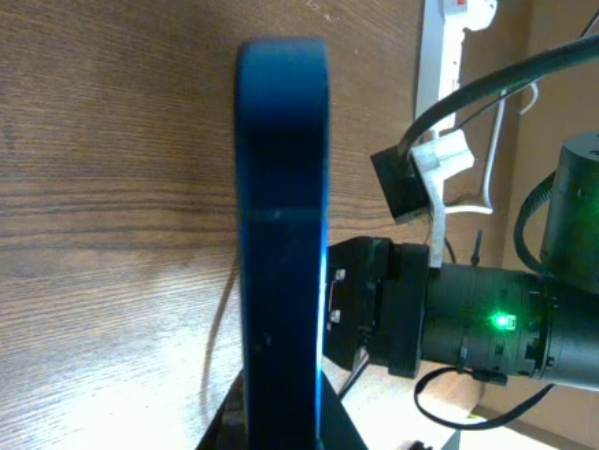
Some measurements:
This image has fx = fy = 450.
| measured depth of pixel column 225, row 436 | 6.3 cm |
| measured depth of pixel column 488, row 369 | 23.3 cm |
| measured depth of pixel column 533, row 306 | 22.3 cm |
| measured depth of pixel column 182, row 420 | 27.0 cm |
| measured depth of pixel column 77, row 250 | 20.7 cm |
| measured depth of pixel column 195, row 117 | 25.3 cm |
